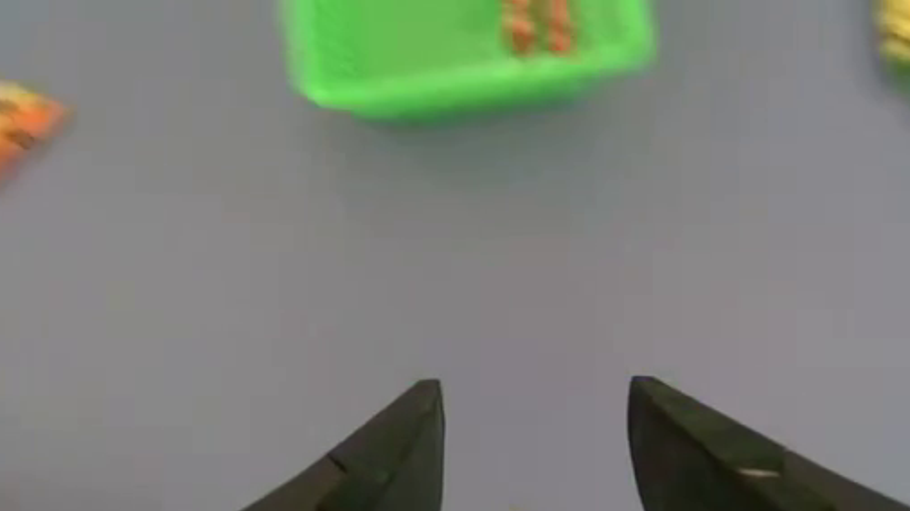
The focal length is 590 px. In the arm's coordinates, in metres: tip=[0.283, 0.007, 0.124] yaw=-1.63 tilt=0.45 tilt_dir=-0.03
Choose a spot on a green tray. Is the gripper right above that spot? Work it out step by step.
Green tray: pixel (398, 54)
Going straight down, the gripper lands at: (510, 386)
Gap right in the picture ≈ -0.046 m
Gap up in the picture ≈ 0.135 m
Picture right, in the arm's axes = (cos(yaw), sin(yaw)) = (cos(-1.63), sin(-1.63)) = (-0.059, -0.998)
Picture up, in the arm's axes = (-sin(yaw), cos(yaw)) = (0.998, -0.059)
Move = gap right * picture right + gap up * picture up = -0.046 * (-0.059, -0.998) + 0.135 * (0.998, -0.059) = (0.137, 0.038) m
Target = tip + move = (0.283, 0.007) + (0.137, 0.038) = (0.420, 0.045) m
Length of the move = sqrt(0.137^2 + 0.038^2) = 0.142 m
Lined up (within 0.02 m)? 0.142 >= 0.02, so no
